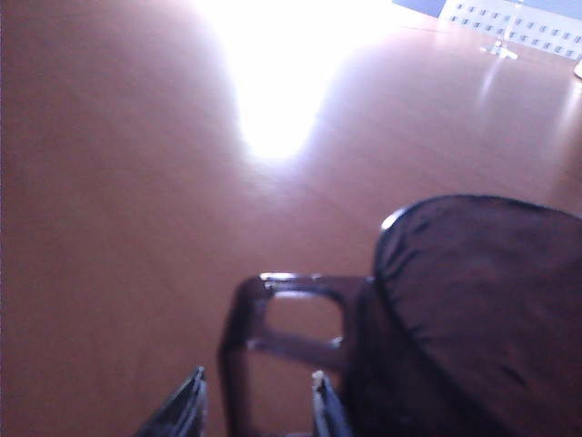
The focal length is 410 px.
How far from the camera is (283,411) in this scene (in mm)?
157

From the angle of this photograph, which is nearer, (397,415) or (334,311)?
(397,415)

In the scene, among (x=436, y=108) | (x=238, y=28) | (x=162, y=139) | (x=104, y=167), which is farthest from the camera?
(x=238, y=28)

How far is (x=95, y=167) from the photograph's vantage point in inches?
11.00

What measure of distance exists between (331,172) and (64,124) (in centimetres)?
21.2

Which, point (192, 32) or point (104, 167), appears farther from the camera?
point (192, 32)

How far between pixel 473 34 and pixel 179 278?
3.483ft

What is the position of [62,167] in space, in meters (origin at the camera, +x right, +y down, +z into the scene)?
(-0.156, -0.035, 0.273)

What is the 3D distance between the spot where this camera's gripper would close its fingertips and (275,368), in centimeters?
8.1

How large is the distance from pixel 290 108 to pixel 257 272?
0.829 ft

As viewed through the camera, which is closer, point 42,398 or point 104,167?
point 42,398

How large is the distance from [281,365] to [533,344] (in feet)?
0.426

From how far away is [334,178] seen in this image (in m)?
0.315

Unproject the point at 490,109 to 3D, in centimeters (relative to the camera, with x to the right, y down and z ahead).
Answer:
(24.1, -13.8, 52.1)

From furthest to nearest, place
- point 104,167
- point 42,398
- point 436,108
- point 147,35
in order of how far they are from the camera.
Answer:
point 147,35 → point 436,108 → point 104,167 → point 42,398

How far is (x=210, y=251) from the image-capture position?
22.5cm

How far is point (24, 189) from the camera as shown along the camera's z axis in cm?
24.6

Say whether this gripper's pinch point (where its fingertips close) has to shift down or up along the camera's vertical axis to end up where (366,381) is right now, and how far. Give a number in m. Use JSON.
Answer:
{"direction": "down", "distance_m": 0.031}

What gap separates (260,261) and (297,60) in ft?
1.443

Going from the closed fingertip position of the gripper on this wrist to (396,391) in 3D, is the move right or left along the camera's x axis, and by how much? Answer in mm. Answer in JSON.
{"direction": "right", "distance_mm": 51}

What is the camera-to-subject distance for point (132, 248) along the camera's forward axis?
21.9 centimetres

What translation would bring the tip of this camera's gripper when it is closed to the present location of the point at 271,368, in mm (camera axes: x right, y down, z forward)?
(-2, 24, 77)

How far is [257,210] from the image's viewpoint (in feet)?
0.868

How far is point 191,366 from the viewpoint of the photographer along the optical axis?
167 mm

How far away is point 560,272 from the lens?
26.1 centimetres

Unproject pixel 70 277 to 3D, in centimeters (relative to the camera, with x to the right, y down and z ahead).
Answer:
(-10.8, 2.7, 19.6)

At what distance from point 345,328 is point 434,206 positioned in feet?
0.475
